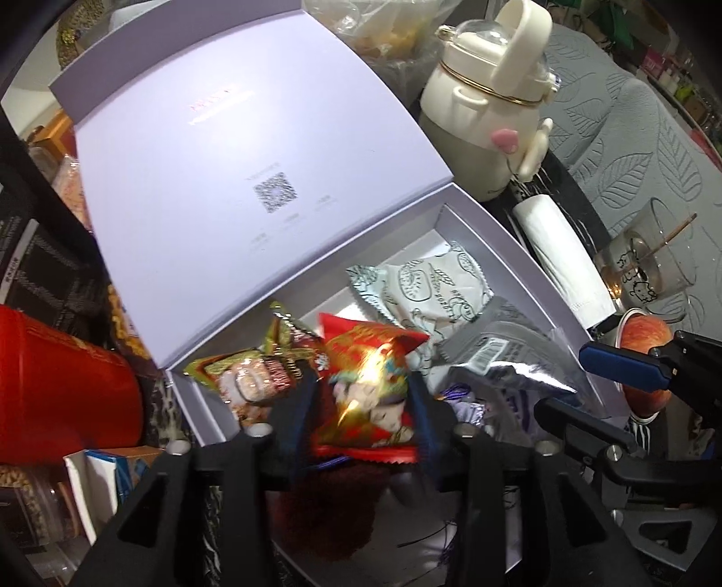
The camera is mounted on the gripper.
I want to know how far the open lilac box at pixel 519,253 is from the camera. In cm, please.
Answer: Maybe 16.1 centimetres.
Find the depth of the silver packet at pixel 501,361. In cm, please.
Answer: Roughly 10.5 centimetres from the viewpoint.
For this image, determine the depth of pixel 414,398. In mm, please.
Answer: It's 97 millimetres away.
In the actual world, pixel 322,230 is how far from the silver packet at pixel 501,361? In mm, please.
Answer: The distance is about 112 millimetres.
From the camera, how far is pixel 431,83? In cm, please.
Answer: Its depth is about 15.4 centimetres.
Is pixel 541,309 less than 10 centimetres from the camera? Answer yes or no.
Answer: no
